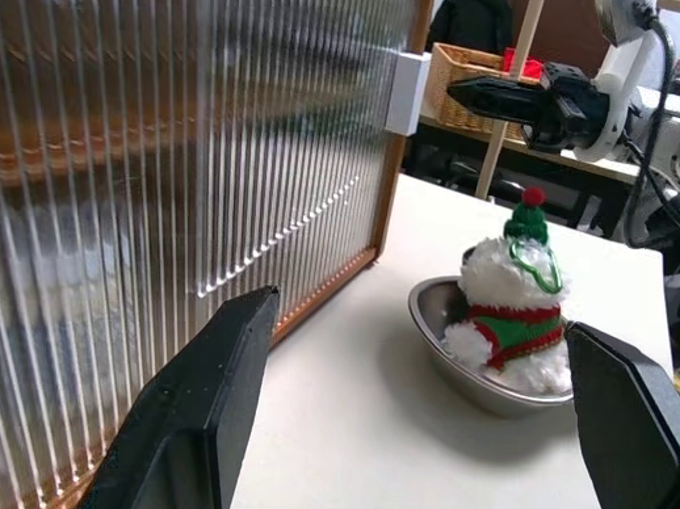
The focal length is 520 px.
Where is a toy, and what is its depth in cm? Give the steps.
Pixel: (511, 299)
Endpoints: (464, 297), (566, 293)
Span in pixels = √((566 - 464)² + (297 - 293)²) = 102 px
Real span ≈ 6.6 cm
Depth = focal length × real span / span in pixels = 520 × 6.6 / 102 = 33.6 cm
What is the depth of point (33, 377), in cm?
17.3
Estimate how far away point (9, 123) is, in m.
0.136
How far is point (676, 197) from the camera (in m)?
0.414
